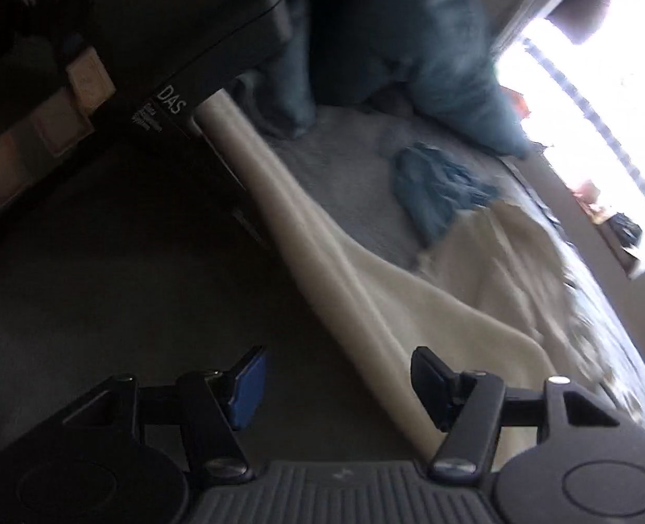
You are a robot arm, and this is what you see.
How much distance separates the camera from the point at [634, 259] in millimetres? 1734mm
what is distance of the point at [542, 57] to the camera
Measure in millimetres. 2074mm
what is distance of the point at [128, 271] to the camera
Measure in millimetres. 165mm
